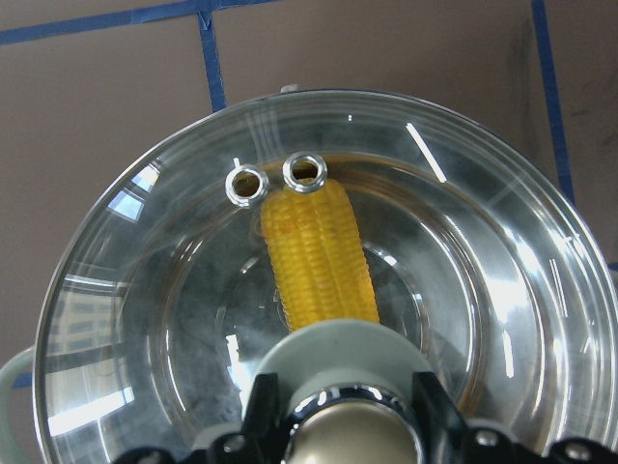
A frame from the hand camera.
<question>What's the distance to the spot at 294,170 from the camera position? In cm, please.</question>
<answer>About 21.1 cm</answer>
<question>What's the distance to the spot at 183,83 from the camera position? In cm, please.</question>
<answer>About 31.5 cm</answer>
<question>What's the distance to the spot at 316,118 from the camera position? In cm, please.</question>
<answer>About 19.6 cm</answer>
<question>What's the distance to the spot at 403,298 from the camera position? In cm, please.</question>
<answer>About 28.2 cm</answer>
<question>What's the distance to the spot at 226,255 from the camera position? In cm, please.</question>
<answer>About 24.9 cm</answer>
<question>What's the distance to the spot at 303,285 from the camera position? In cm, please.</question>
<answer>About 22.8 cm</answer>
